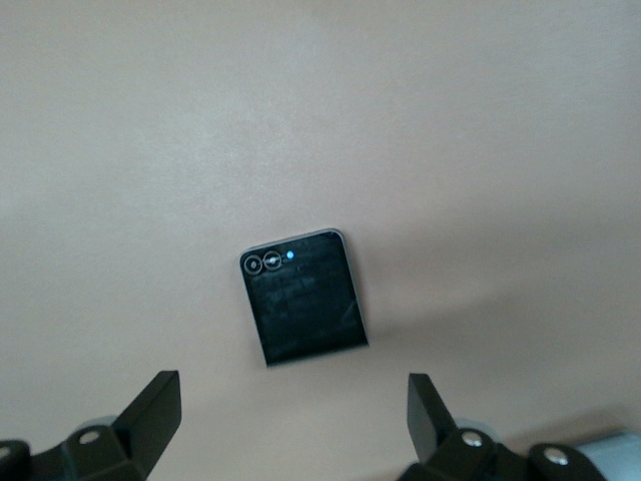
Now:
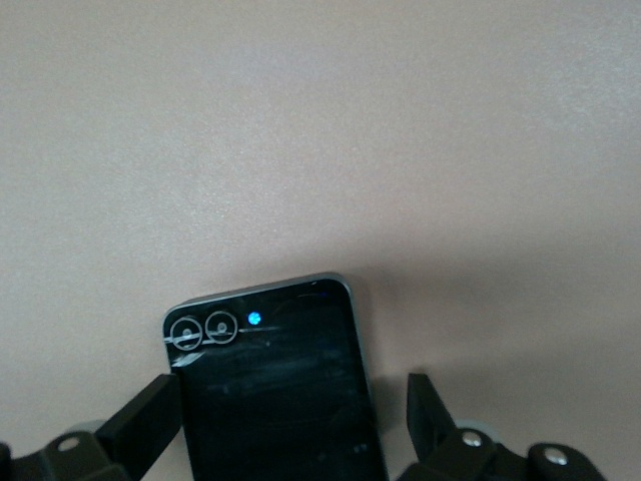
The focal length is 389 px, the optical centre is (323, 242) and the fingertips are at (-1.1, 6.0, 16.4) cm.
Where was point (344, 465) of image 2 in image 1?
[343, 334]
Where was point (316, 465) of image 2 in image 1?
[330, 335]
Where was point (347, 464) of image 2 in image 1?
[345, 333]
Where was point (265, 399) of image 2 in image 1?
[300, 302]
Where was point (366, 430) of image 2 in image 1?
[355, 315]
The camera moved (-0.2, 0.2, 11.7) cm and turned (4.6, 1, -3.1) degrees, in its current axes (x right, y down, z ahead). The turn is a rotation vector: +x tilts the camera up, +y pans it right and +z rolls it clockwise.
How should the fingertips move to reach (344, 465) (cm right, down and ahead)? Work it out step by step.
Same point in image 1: (343, 334)
Lens distortion: small
Corrected for the turn = (343, 334) rotated by (-4.6, -1, 3.1) degrees = (331, 368)
Shift in y = 368 - 465 = -97 px
Pixels from centre = 368 - 242 = 126 px
Depth = (focal length · move down - pixels from centre · move ahead) / shift = (389 · 0.2 - 126 · 11.7) / (-97) = (77.8 - 1474.2) / (-97) = -1396.4 / (-97) = 14.4 cm
Right of the camera = (x - centre x) · depth / focal length = (344 - 323) · 14.4 / 389 = 0.8 cm
Down from the camera = (y - centre y) · depth / focal length = (465 - 242) · 14.4 / 389 = 8.3 cm
From the fingertips = (right, down, depth) - fingertips = (0.8, 8.3, 14.4) - (-1.1, 6.0, 16.4) = (1.9, 2.3, -2.0) cm
Would the fingertips close on that exact spot? no
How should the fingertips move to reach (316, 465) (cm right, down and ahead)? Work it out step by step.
Same point in image 1: (330, 335)
Lens distortion: small
Corrected for the turn = (330, 335) rotated by (-4.6, -1, 3.1) degrees = (317, 369)
Shift in y = 369 - 465 = -96 px
Pixels from centre = 369 - 242 = 127 px
Depth = (focal length · move down - pixels from centre · move ahead) / shift = (389 · 0.2 - 127 · 11.7) / (-96) = (77.8 - 1485.9) / (-96) = -1408.1 / (-96) = 14.7 cm
Right of the camera = (x - centre x) · depth / focal length = (316 - 323) · 14.7 / 389 = -0.3 cm
Down from the camera = (y - centre y) · depth / focal length = (465 - 242) · 14.7 / 389 = 8.4 cm
From the fingertips = (right, down, depth) - fingertips = (-0.3, 8.4, 14.7) - (-1.1, 6.0, 16.4) = (0.8, 2.4, -1.7) cm
Would the fingertips close on that exact spot? no
